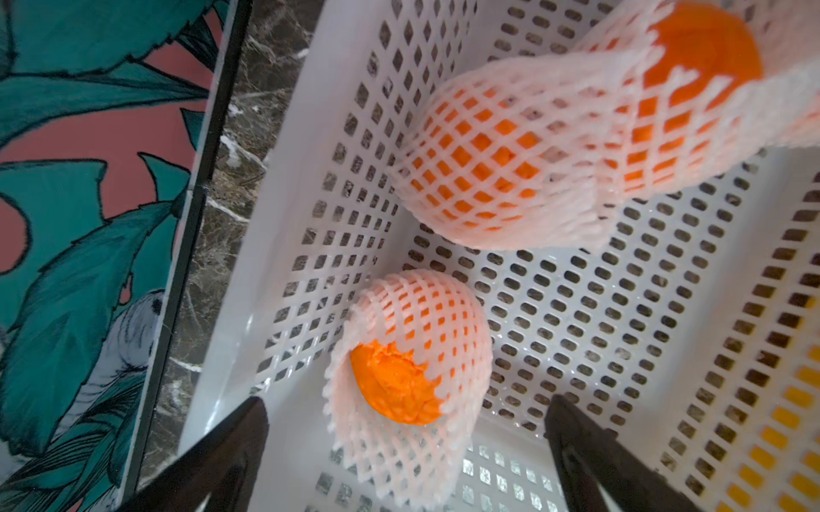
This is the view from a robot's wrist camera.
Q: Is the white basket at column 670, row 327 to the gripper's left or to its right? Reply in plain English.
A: To grasp the white basket at column 670, row 327, the jaws have to slide right.
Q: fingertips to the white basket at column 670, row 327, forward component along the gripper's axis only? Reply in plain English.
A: The fingertips would come level with the white basket at column 670, row 327 after a forward move of 7.6cm.
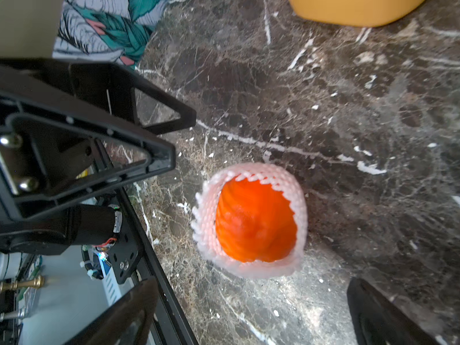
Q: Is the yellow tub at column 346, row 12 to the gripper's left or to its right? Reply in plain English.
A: To grasp the yellow tub at column 346, row 12, the jaws have to slide right.
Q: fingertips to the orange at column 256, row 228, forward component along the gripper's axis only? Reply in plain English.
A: The fingertips would come level with the orange at column 256, row 228 after a forward move of 4.6cm.
